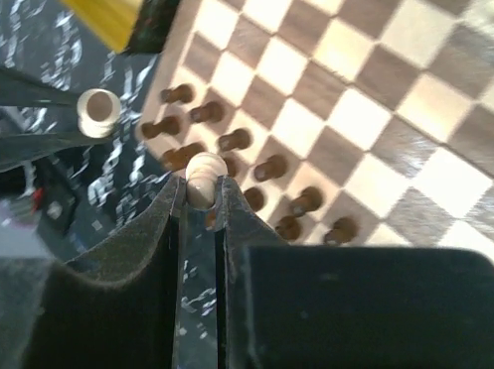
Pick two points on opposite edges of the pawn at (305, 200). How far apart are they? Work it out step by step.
True size ≈ 2.3 cm
Endpoints: (289, 208), (321, 194)
Size in the image = √((321 − 289)² + (208 − 194)²) = 35 px
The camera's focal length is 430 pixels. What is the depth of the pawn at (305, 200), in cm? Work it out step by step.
Depth = focal length × true size / size in the image = 430 × 2.3 / 35 = 28.3 cm
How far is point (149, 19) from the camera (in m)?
0.324
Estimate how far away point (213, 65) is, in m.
0.318
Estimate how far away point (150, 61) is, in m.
0.392
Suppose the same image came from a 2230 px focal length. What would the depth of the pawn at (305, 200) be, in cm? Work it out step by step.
Depth = focal length × true size / size in the image = 2230 × 2.3 / 35 = 146.5 cm
